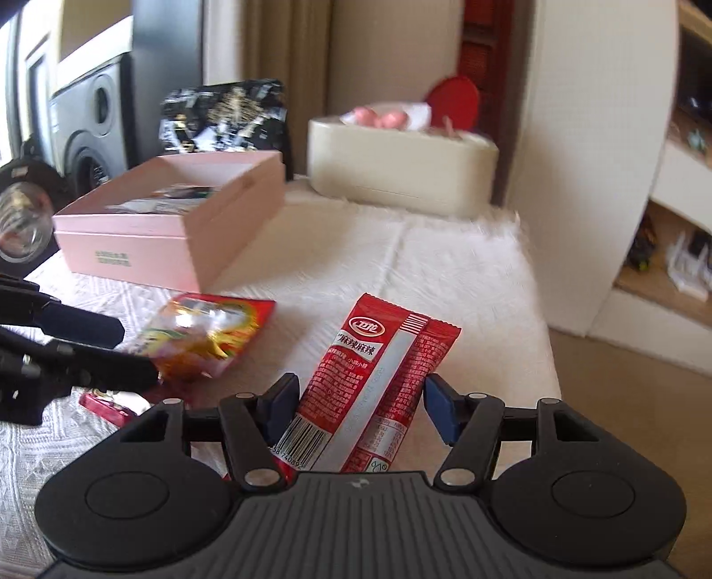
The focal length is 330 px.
Query: depth of the spot at pixel x=88, y=299
Report lengths in cm.
Result: 22.8 centimetres.
Query: How much further away from here is the spot at pixel x=394, y=229 than the spot at pixel x=208, y=568 in cm?
Result: 31.7 centimetres.
Query: Could you estimate how far the spot at pixel x=260, y=238 is from the camera in cm?
Result: 32.0 centimetres.
Query: Is the spot at pixel x=300, y=49 set back farther from the camera than the spot at pixel x=576, y=358?
Result: No.
Query: What's the z-distance of the spot at pixel x=423, y=166 from the camera in cm?
Result: 35.4 centimetres.
Query: How far is the spot at pixel x=260, y=238 from the spot at pixel x=300, y=49 in cm?
Result: 51.2 centimetres.
